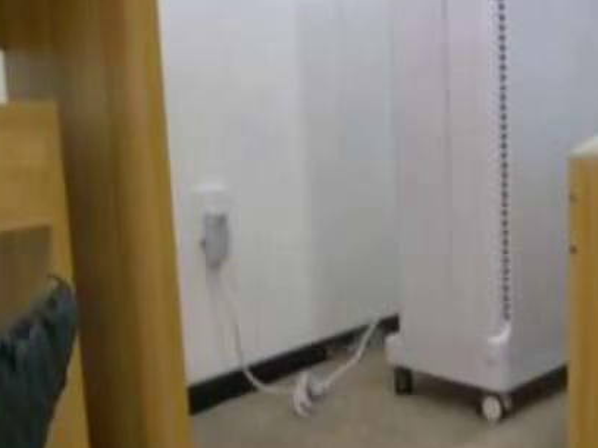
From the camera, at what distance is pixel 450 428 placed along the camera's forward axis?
1367 millimetres

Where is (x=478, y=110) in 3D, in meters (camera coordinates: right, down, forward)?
(0.332, -0.155, 1.339)

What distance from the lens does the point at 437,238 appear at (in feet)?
4.71

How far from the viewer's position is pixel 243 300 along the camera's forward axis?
1681 mm

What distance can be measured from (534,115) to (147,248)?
34.55 inches

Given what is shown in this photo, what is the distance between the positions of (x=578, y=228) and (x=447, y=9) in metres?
0.44

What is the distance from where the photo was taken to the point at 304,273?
1801mm

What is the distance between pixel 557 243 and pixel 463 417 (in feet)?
1.07

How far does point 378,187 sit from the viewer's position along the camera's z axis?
197.6 centimetres

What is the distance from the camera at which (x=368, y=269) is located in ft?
6.40

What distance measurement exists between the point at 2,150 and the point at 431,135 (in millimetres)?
923

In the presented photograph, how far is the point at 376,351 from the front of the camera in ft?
6.16

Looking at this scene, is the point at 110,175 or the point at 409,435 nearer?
the point at 110,175

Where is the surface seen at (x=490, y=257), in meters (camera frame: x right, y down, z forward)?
(0.361, 0.050, 1.345)

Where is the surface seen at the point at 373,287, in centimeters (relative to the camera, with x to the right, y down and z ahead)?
(20.6, 13.4, 196.5)

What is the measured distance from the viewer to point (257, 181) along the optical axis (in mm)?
1698

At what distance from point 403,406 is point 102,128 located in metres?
0.89

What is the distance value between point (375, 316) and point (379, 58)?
526 millimetres

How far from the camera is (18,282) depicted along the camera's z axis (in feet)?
2.55

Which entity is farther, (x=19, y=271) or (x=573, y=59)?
(x=573, y=59)
